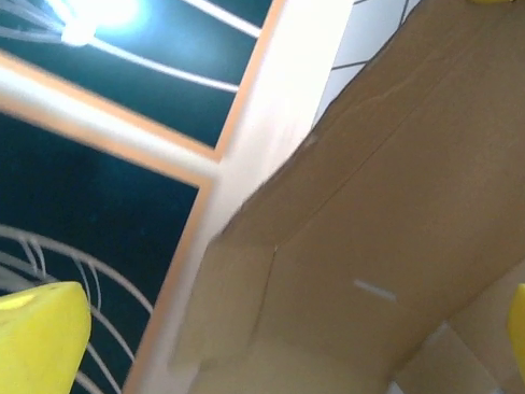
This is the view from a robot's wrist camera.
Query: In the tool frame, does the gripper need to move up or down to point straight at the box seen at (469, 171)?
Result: down
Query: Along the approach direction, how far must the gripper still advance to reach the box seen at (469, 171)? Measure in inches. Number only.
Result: 4.6
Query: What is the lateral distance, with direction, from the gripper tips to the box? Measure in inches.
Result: right: 3.4
